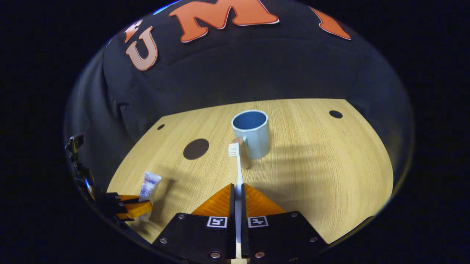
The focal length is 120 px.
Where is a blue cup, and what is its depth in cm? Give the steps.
Position in the image: (253, 135)
Endpoints: (235, 136), (269, 133)
Size in the image = sqrt((269 - 235)^2 + (136 - 133)^2) = 34 px
Actual size ≈ 7.1 cm
Distance = focal length * actual size / size in the image = 120 * 7.1 / 34 = 25.1 cm
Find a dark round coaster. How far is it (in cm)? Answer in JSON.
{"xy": [195, 149], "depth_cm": 35.9}
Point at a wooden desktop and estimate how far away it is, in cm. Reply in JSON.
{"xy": [311, 176], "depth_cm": 19.5}
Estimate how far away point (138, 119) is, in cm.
57.3
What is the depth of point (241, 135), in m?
0.24
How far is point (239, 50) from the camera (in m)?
0.31
